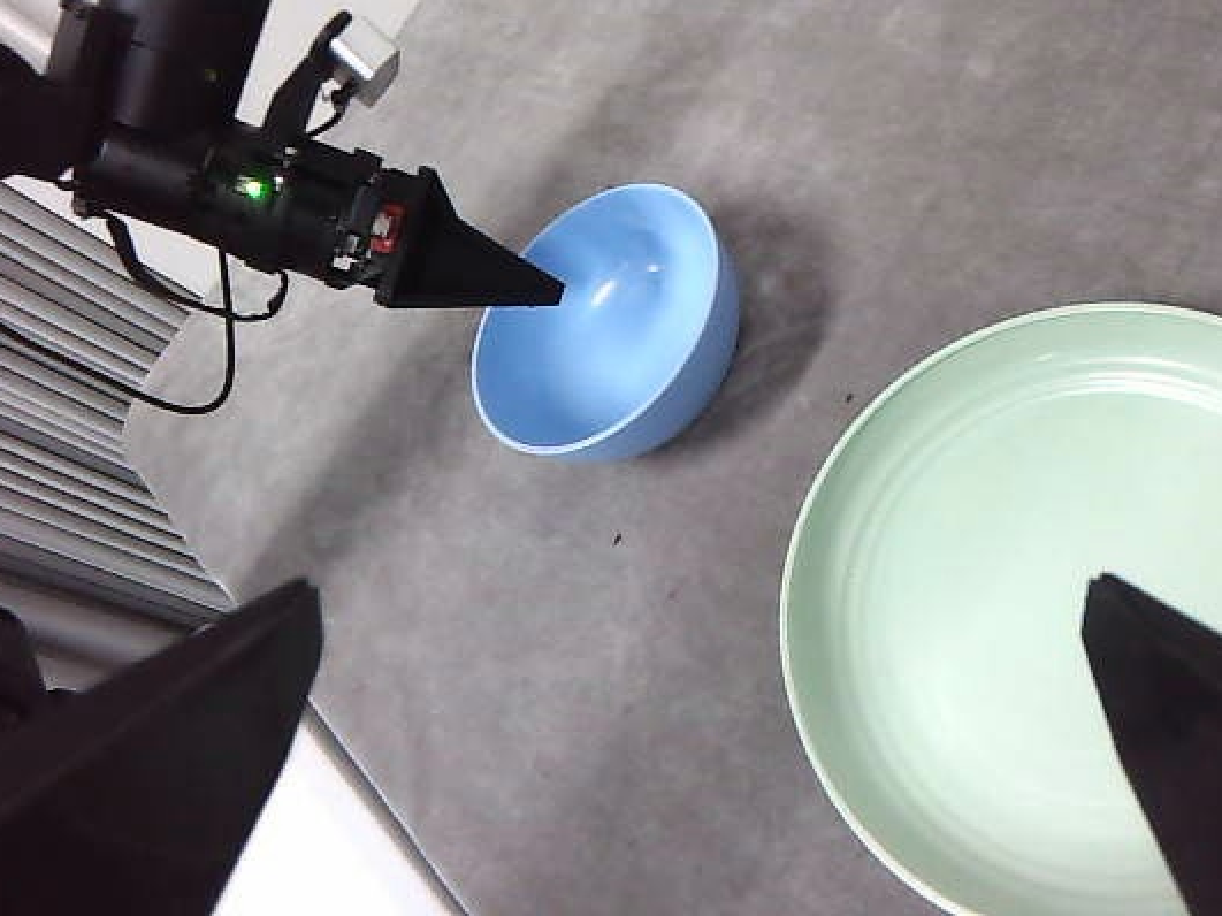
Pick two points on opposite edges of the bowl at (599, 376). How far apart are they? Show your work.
Actual size ~ 12.9 cm
Opposite edges: (534, 454), (695, 204)
Size in the image = sqrt((695 - 534)**2 + (454 - 204)**2) = 297 px
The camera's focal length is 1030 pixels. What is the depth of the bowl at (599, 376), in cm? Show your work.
Depth = focal length * actual size / size in the image = 1030 * 12.9 / 297 = 44.7 cm
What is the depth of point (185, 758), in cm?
9.6
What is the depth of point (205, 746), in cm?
9.9
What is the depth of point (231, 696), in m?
0.103
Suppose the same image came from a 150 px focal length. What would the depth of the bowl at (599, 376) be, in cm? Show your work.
Depth = focal length * actual size / size in the image = 150 * 12.9 / 297 = 6.5 cm
